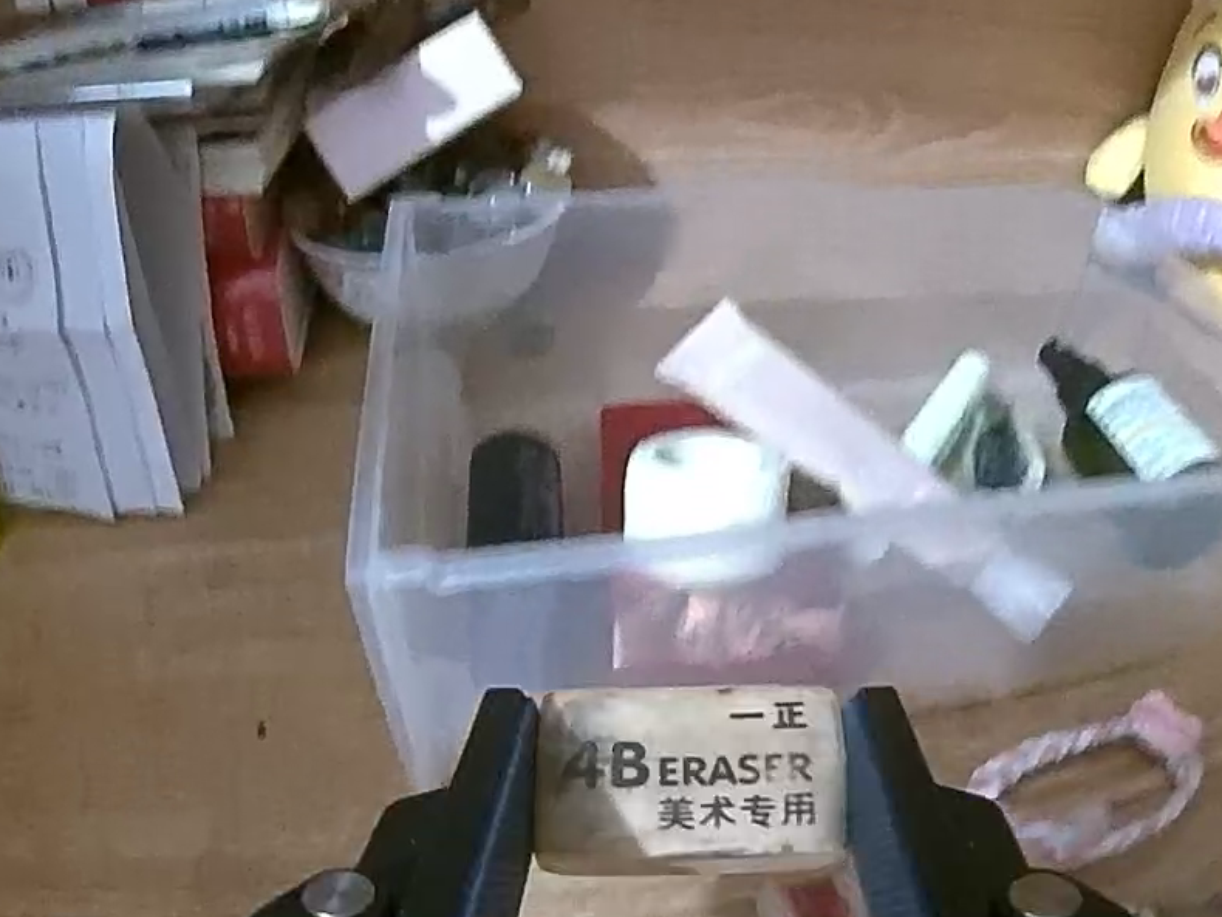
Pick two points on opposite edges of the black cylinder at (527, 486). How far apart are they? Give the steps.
True size ~ 2.6 cm
Edges: (468, 490), (562, 485)
Apparent size = sqrt((562 - 468)**2 + (490 - 485)**2) = 94 px
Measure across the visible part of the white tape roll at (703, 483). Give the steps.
True size ~ 3.9 cm
Edges: (624, 507), (785, 507)
Apparent size = 785 - 624 = 161 px
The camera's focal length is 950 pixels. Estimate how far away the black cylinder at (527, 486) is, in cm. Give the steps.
Depth = focal length * true size / apparent size = 950 * 2.6 / 94 = 26.3 cm
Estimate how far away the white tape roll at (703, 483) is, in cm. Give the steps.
Depth = focal length * true size / apparent size = 950 * 3.9 / 161 = 23.0 cm
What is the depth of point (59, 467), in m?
0.257
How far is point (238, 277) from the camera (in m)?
0.291
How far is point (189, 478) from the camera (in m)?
0.278
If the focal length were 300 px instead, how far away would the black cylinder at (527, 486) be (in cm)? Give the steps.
Depth = focal length * true size / apparent size = 300 * 2.6 / 94 = 8.3 cm
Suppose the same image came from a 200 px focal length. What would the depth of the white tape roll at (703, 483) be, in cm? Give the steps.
Depth = focal length * true size / apparent size = 200 * 3.9 / 161 = 4.8 cm
